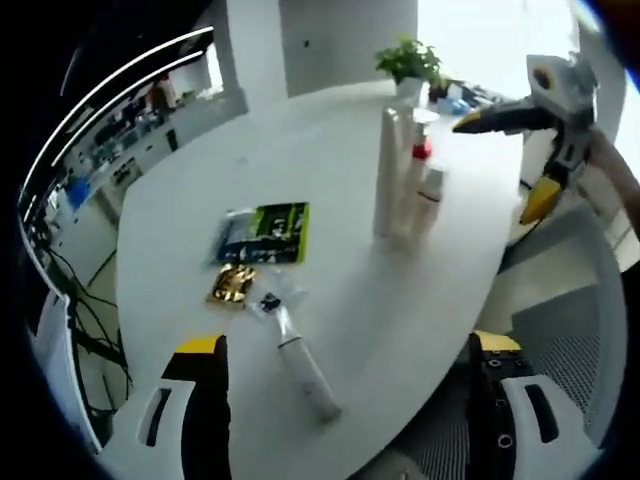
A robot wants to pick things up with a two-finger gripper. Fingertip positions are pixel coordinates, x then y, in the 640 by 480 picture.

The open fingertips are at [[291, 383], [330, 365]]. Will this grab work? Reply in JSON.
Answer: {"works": true}

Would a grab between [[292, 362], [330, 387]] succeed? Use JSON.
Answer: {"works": false, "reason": "too_narrow"}

